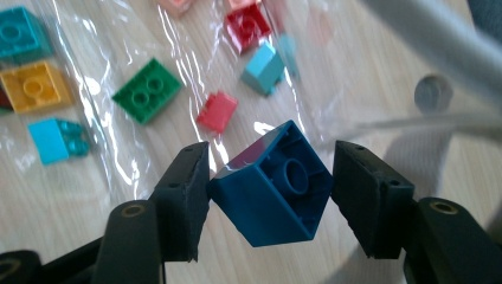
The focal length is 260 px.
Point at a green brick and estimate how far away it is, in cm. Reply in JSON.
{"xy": [147, 90], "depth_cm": 20.9}
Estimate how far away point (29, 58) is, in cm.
19.7
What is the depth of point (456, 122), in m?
0.295
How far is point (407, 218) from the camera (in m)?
0.070
